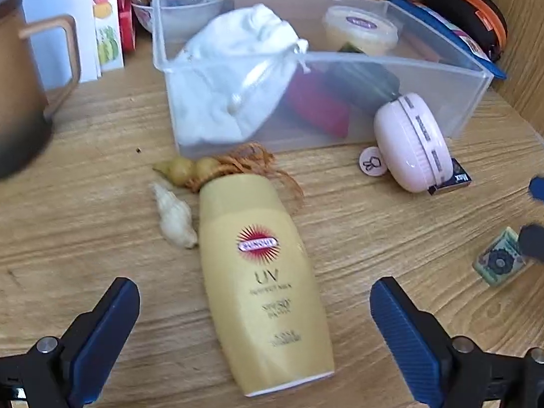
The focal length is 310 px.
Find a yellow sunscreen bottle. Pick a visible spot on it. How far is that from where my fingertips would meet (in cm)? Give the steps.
Where the fingertips would meet: at (255, 277), depth: about 13.1 cm
Yellow sunscreen bottle: at (263, 279), depth: about 11.8 cm
Forward = object depth - fingertip depth = 11.8 - 13.1 = -1.3 cm
Right of the fingertips: about 0.3 cm
Down from the fingertips: about -0.3 cm
Distance = sqrt(forward^2 + right^2 + down^2) = sqrt((-1.3)^2 + 0.3^2 + (-0.3)^2) = 1.4 cm
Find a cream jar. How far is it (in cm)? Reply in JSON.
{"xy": [361, 29], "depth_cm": 21.5}
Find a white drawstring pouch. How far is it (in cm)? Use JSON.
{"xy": [236, 69], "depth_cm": 13.9}
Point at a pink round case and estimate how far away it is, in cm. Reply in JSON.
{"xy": [413, 146], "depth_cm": 15.4}
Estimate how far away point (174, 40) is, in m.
0.267
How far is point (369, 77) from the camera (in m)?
0.164
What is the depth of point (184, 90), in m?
0.141
